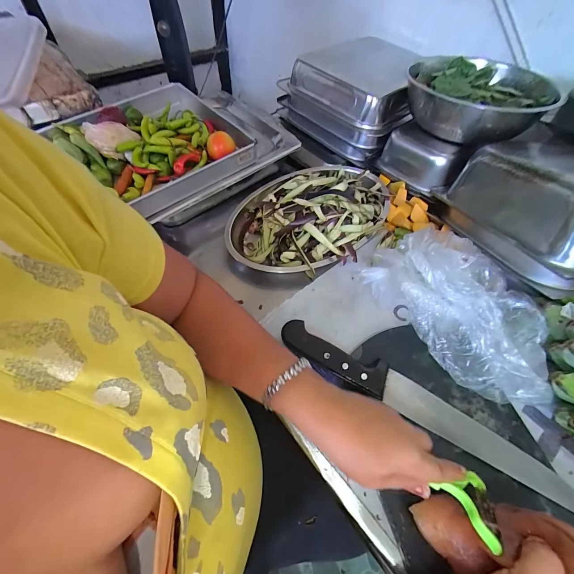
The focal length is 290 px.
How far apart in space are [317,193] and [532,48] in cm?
53.7

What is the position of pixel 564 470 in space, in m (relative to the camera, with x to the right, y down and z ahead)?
(0.328, 0.217, 0.340)

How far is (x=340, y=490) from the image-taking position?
31.7 cm

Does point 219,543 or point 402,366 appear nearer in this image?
point 219,543

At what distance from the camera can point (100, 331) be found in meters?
0.142

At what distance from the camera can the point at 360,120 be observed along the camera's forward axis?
0.561 meters

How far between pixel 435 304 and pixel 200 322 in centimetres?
26.4

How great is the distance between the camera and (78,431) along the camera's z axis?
0.419 ft

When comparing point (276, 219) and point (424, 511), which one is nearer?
point (424, 511)

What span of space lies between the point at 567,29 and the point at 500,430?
0.708 metres

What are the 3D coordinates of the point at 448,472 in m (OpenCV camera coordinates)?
(0.147, 0.169, 0.263)

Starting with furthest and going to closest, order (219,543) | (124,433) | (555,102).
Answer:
(555,102), (219,543), (124,433)

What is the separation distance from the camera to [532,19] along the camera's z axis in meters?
0.529

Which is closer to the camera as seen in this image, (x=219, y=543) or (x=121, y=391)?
(x=121, y=391)

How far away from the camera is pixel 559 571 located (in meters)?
0.215

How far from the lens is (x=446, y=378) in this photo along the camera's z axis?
372mm

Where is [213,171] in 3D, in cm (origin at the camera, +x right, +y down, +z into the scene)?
(-11.4, -17.8, 44.3)

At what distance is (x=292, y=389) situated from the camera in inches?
10.50

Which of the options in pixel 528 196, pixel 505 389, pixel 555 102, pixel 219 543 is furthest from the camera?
pixel 528 196

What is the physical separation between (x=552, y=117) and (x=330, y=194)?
1.371 feet

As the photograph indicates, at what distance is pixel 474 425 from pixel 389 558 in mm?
168

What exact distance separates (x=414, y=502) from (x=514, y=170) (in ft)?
1.399

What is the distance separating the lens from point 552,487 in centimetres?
31.3
